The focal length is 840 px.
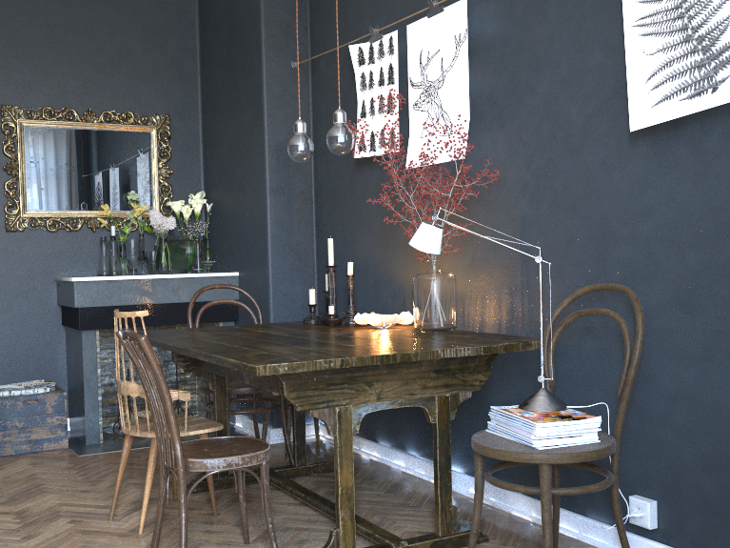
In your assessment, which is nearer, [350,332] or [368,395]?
[368,395]

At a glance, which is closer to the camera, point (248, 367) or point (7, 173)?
point (248, 367)

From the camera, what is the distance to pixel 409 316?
365 cm

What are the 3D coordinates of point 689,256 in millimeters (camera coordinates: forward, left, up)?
(2617, -997, 52)

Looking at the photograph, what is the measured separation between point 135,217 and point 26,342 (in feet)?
3.37

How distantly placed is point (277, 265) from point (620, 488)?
8.12ft

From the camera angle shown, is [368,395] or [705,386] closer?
[705,386]

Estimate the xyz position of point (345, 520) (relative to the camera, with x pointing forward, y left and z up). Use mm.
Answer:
(2758, 66, -809)

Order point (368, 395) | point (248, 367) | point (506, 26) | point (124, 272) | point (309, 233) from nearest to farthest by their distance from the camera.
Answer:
point (248, 367) < point (368, 395) < point (506, 26) < point (309, 233) < point (124, 272)

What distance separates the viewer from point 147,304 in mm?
4953

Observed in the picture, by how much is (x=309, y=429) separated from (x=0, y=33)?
304 cm

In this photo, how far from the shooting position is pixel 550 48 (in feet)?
10.3

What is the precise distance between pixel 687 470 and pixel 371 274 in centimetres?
206

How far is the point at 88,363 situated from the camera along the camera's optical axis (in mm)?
4819

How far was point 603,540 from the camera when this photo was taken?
2.93 m

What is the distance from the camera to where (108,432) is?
5166 mm

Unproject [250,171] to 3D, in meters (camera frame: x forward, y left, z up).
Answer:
(4.97, 0.67, 0.61)

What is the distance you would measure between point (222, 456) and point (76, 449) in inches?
92.0

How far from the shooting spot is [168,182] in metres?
5.61

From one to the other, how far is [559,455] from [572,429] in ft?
0.43

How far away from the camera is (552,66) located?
10.3ft

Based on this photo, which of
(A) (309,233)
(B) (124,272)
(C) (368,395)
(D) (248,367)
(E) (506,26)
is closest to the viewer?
(D) (248,367)

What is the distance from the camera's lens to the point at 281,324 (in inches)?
159
